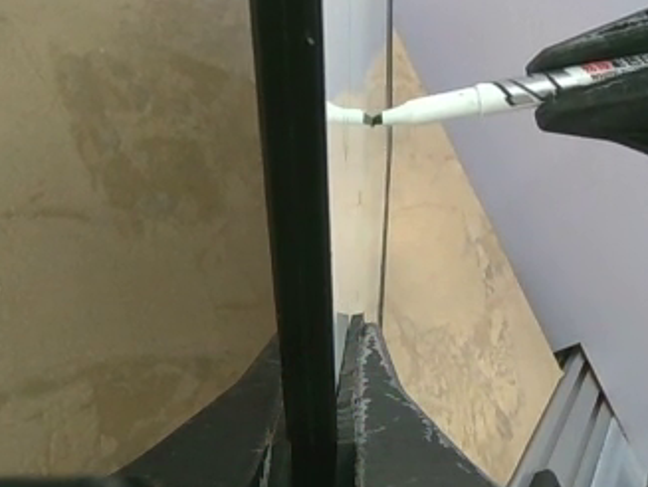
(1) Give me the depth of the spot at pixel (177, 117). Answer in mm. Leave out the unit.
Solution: 355
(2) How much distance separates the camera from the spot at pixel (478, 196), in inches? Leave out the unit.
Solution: 26.7
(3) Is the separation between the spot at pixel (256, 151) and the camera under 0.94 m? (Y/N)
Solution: Y
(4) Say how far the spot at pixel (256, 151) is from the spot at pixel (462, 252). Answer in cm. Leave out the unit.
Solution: 22.1
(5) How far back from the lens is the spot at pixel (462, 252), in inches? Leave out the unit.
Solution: 22.1
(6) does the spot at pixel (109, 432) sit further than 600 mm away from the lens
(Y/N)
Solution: N
